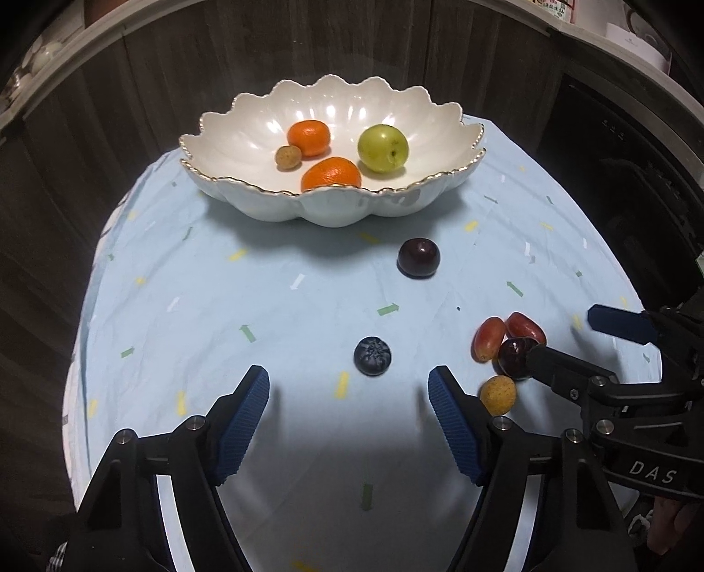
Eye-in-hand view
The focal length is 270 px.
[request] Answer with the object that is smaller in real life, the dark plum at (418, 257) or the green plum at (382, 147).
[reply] the dark plum
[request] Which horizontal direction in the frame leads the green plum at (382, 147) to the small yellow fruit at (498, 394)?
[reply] right
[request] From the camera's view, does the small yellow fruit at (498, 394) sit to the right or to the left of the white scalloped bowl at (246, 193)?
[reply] right
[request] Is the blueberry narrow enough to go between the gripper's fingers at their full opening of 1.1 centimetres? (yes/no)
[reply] no
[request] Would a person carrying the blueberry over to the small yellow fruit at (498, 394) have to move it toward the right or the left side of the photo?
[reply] right
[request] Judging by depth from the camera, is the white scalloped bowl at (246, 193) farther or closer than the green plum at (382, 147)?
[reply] closer
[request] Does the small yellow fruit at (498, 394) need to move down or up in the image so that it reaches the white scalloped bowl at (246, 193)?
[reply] up
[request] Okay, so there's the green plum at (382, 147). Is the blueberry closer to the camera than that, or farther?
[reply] closer
